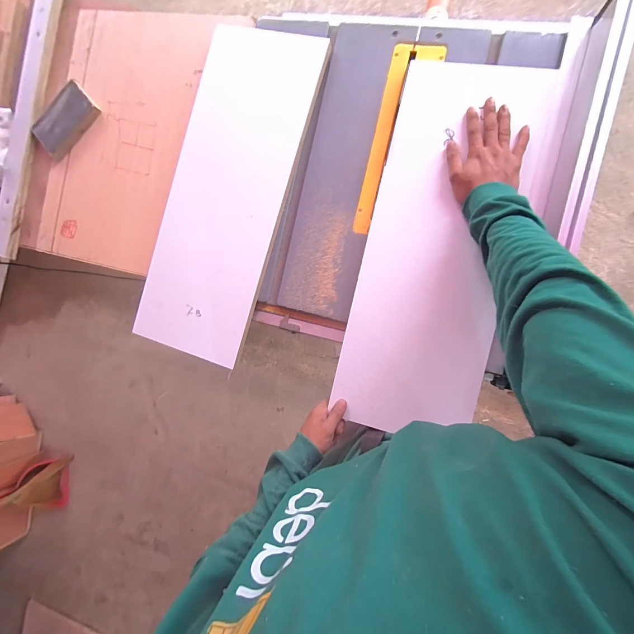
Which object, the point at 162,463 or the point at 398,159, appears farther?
the point at 162,463

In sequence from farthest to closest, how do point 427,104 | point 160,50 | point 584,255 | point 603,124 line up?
point 584,255 → point 160,50 → point 427,104 → point 603,124

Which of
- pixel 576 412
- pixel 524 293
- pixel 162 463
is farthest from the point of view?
pixel 162 463

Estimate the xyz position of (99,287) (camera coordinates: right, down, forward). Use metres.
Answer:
(-1.159, -0.160, 1.698)

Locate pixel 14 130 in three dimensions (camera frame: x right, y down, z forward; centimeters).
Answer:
(-71.9, -44.4, 75.7)

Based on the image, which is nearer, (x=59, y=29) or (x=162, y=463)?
(x=59, y=29)

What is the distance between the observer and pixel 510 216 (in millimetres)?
444

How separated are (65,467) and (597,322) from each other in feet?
6.96

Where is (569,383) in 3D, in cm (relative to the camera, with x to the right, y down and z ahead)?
(18.8, 4.9, 23.6)

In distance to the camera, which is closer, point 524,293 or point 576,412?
point 576,412

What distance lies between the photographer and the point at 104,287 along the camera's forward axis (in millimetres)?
1685

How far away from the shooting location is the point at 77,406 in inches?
65.84

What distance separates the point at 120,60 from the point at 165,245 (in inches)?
17.74

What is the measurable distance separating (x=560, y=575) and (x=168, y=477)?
168.7cm

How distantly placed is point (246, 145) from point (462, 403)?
2.070ft

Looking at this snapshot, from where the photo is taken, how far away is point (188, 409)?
153.3 centimetres

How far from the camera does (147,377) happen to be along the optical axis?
1.59 meters

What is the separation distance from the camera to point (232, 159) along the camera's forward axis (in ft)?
2.08

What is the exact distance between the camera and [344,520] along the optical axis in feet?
1.01

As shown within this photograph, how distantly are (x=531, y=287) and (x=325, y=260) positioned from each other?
14.06 inches

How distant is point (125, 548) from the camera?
154.3 cm

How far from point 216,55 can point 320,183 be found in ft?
1.11

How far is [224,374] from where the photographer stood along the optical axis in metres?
1.53
